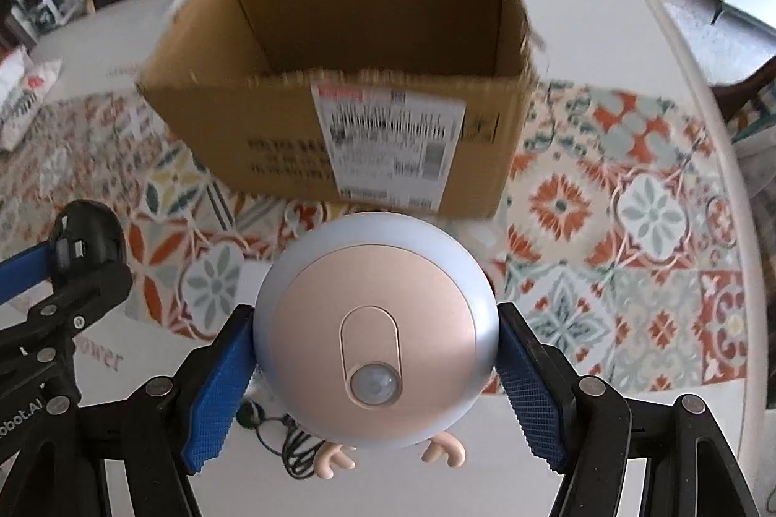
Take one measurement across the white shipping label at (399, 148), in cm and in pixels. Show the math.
Actual size ≈ 7.3 cm
Endpoints: (324, 137), (452, 157)
Apparent size = √((452 − 324)² + (157 − 137)²) = 130 px
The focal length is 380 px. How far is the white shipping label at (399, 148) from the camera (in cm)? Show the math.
Distance from the camera = focal length × actual size ÷ apparent size = 380 × 7.3 ÷ 130 = 21.3 cm
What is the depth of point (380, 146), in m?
0.211
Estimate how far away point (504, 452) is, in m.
0.213
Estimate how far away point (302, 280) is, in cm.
9.0
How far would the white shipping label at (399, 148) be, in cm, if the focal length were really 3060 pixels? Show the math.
Distance from the camera = focal length × actual size ÷ apparent size = 3060 × 7.3 ÷ 130 = 171.8 cm
